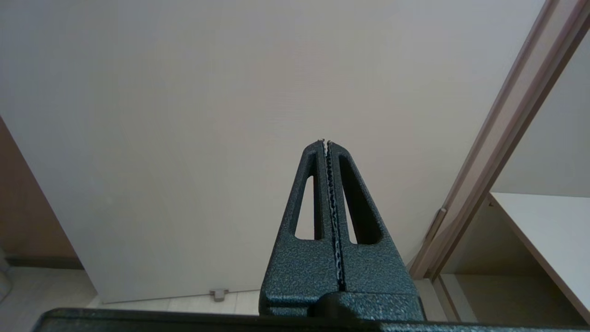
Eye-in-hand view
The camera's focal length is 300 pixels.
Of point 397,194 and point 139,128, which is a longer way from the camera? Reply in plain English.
Farther: point 397,194
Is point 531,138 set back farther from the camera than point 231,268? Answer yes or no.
No
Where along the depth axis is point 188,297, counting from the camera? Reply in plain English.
Approximately 33.4 in.
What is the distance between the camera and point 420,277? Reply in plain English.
Roughly 38.1 in from the viewpoint.
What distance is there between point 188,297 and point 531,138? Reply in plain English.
Just about 37.3 in.
